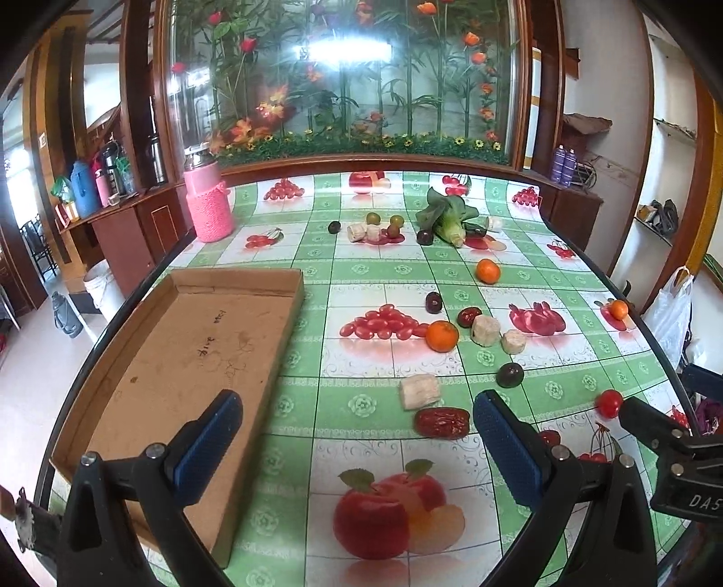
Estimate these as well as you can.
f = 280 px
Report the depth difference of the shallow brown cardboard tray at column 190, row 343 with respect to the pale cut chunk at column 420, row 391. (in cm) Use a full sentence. Measured from the camera, the shallow brown cardboard tray at column 190, row 343 sits behind the pale cut chunk at column 420, row 391 by 6.1 centimetres.
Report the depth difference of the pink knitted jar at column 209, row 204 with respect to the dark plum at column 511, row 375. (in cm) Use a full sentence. Measured from the camera, the pink knitted jar at column 209, row 204 sits behind the dark plum at column 511, row 375 by 19.4 centimetres.
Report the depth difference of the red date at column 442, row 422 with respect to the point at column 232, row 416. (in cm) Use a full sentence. Measured from the camera, the red date at column 442, row 422 sits behind the point at column 232, row 416 by 8.9 centimetres.
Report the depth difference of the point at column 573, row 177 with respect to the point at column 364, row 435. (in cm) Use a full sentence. Measured from the camera, the point at column 573, row 177 sits behind the point at column 364, row 435 by 84.1 centimetres.
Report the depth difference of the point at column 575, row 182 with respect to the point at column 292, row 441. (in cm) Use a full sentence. Measured from the camera, the point at column 575, row 182 sits behind the point at column 292, row 441 by 86.6 centimetres.
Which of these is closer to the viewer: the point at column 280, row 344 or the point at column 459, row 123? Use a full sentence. Comparing how far the point at column 280, row 344 and the point at column 459, row 123 are from the camera, the nearer is the point at column 280, row 344.
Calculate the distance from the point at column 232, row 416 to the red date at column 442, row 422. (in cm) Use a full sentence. The segment joining the point at column 232, row 416 and the red date at column 442, row 422 has a length of 14.9 centimetres.
